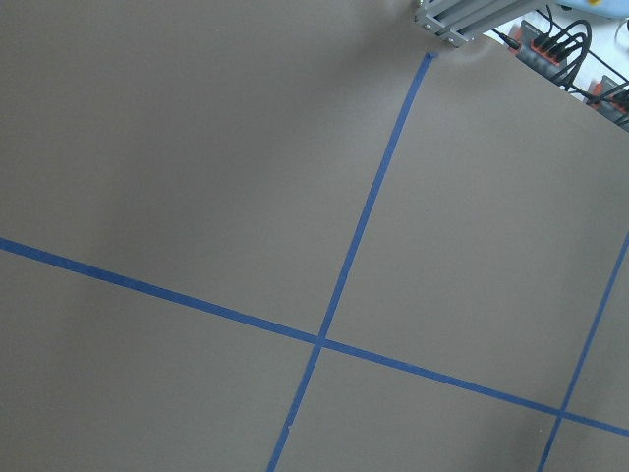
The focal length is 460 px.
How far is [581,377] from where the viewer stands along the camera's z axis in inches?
25.78

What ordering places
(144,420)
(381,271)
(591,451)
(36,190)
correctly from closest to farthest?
(36,190) < (144,420) < (381,271) < (591,451)

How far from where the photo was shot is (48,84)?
1.344ft

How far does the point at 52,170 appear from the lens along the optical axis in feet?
1.373

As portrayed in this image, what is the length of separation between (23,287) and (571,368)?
68.8cm

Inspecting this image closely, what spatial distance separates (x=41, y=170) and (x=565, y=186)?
2.011ft

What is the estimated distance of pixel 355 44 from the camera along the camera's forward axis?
0.493 metres

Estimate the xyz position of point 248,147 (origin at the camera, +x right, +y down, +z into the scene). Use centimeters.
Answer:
(-6.8, -9.4, 47.1)

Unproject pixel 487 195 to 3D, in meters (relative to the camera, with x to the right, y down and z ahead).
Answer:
(0.216, -0.053, 0.569)

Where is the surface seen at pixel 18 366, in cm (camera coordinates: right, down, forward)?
(-27.9, 12.1, 42.7)

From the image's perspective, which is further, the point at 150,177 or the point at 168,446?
the point at 168,446

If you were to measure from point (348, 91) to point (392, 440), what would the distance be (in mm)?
420

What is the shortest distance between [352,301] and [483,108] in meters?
0.281

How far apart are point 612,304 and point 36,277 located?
28.78 inches

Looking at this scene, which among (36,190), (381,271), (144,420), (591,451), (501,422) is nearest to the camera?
(36,190)

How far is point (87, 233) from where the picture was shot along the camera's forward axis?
43.3 cm

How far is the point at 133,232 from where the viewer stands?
1.463 ft

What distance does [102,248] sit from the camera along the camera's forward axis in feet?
1.440

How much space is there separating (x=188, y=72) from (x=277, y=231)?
7.15 inches

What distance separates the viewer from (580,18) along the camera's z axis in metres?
0.705

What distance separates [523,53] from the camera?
0.660m

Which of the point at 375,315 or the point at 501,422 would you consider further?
the point at 501,422

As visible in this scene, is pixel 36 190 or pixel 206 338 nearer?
pixel 36 190
